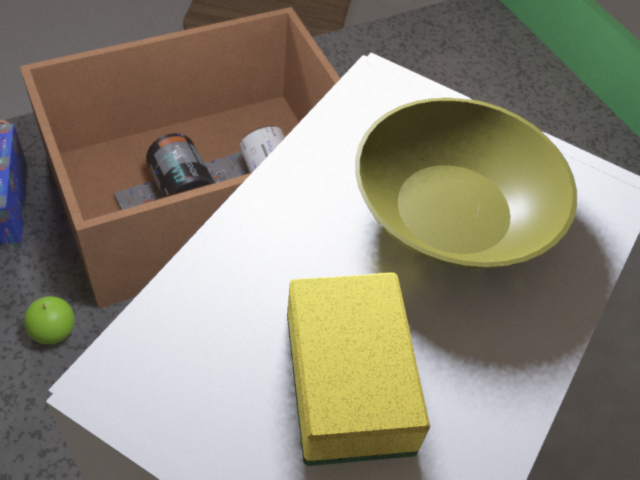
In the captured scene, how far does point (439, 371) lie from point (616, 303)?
0.245 m

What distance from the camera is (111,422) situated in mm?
374

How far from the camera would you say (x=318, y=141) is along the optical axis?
1.643 ft

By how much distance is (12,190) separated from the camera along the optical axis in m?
1.031

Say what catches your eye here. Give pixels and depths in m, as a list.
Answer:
- can (177,165): 1.042 m

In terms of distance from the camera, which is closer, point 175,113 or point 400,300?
point 400,300

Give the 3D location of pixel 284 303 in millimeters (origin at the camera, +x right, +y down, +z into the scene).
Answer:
(-20, 35, 424)

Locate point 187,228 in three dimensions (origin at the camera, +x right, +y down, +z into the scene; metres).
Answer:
(-0.166, -0.014, 0.958)

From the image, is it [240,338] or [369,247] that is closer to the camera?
[240,338]

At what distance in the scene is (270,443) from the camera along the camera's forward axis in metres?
0.375

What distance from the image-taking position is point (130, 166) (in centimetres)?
115.7

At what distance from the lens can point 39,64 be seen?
103.3cm

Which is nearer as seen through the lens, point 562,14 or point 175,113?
point 175,113

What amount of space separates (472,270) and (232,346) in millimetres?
148

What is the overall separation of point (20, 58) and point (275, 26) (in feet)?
5.963

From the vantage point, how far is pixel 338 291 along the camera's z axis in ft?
1.283

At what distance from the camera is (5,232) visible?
40.33 inches

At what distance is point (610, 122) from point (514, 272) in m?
0.964
